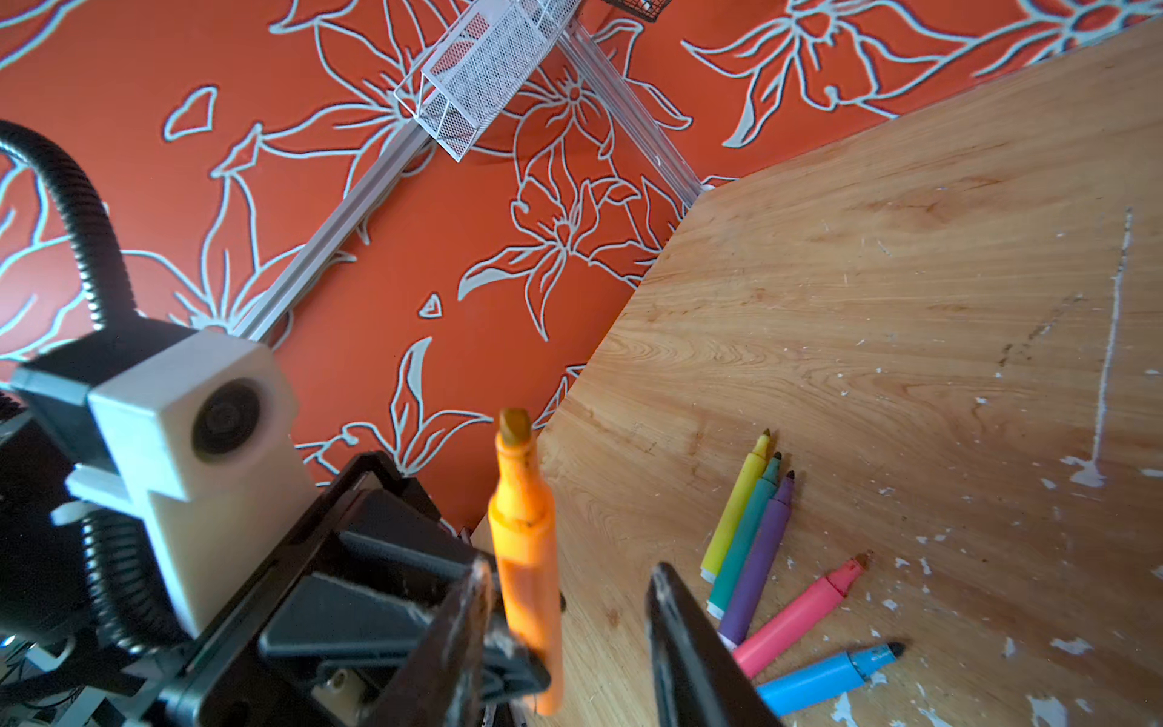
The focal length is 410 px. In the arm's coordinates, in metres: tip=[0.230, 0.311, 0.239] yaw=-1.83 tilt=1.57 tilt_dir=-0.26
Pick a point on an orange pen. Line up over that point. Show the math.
Orange pen: at (523, 518)
Where the gripper would land: (563, 584)
Gap right in the picture ~ 0.008 m (measured in the arm's xy plane; from this camera angle, the point appears left of the landing spot)
Gap up in the picture ~ 0.000 m
Picture right, in the arm's axes = (cos(yaw), sin(yaw)) = (cos(-1.83), sin(-1.83)) = (-0.256, -0.967)
Picture up, in the arm's axes = (-sin(yaw), cos(yaw)) = (0.967, -0.256)
Move = gap right * picture right + gap up * picture up = 0.008 * (-0.256, -0.967) + 0.000 * (0.967, -0.256) = (-0.002, -0.008) m
Target = tip + move = (0.230, 0.311) + (-0.002, -0.008) = (0.228, 0.303) m
Length of the move = sqrt((-0.002)**2 + (-0.008)**2) = 0.008 m
Lined up to begin with (within 0.02 m)? 0.008 < 0.02, so yes
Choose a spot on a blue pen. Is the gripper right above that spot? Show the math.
Blue pen: at (813, 685)
Where the gripper would land: (563, 584)
Gap right in the picture ~ -0.026 m (measured in the arm's xy plane; from this camera angle, the point appears right of the landing spot)
Gap up in the picture ~ 0.057 m (measured in the arm's xy plane; from this camera angle, the point appears below the landing spot)
Picture right, in the arm's axes = (cos(yaw), sin(yaw)) = (cos(-1.83), sin(-1.83)) = (-0.256, -0.967)
Picture up, in the arm's axes = (-sin(yaw), cos(yaw)) = (0.967, -0.256)
Move = gap right * picture right + gap up * picture up = -0.026 * (-0.256, -0.967) + 0.057 * (0.967, -0.256) = (0.062, 0.011) m
Target = tip + move = (0.230, 0.311) + (0.062, 0.011) = (0.292, 0.322) m
Length of the move = sqrt(0.062**2 + 0.011**2) = 0.063 m
Lined up (within 0.02 m)? 0.063 >= 0.02, so no
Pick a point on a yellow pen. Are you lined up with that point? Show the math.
Yellow pen: at (757, 458)
Where the gripper would land: (563, 584)
Gap right in the picture ~ 0.012 m
Gap up in the picture ~ 0.194 m
Picture right, in the arm's axes = (cos(yaw), sin(yaw)) = (cos(-1.83), sin(-1.83)) = (-0.256, -0.967)
Picture up, in the arm's axes = (-sin(yaw), cos(yaw)) = (0.967, -0.256)
Move = gap right * picture right + gap up * picture up = 0.012 * (-0.256, -0.967) + 0.194 * (0.967, -0.256) = (0.185, -0.061) m
Target = tip + move = (0.230, 0.311) + (0.185, -0.061) = (0.415, 0.250) m
Length of the move = sqrt(0.185**2 + (-0.061)**2) = 0.195 m
Lined up (within 0.02 m)? 0.195 >= 0.02, so no
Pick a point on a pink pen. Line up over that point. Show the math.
Pink pen: at (793, 622)
Where the gripper would land: (563, 584)
Gap right in the picture ~ -0.020 m (measured in the arm's xy plane; from this camera angle, the point appears right of the landing spot)
Gap up in the picture ~ 0.087 m (measured in the arm's xy plane; from this camera angle, the point appears below the landing spot)
Picture right, in the arm's axes = (cos(yaw), sin(yaw)) = (cos(-1.83), sin(-1.83)) = (-0.256, -0.967)
Picture up, in the arm's axes = (-sin(yaw), cos(yaw)) = (0.967, -0.256)
Move = gap right * picture right + gap up * picture up = -0.020 * (-0.256, -0.967) + 0.087 * (0.967, -0.256) = (0.089, -0.003) m
Target = tip + move = (0.230, 0.311) + (0.089, -0.003) = (0.319, 0.308) m
Length of the move = sqrt(0.089**2 + (-0.003)**2) = 0.089 m
Lined up to begin with (within 0.02 m)? 0.089 >= 0.02, so no
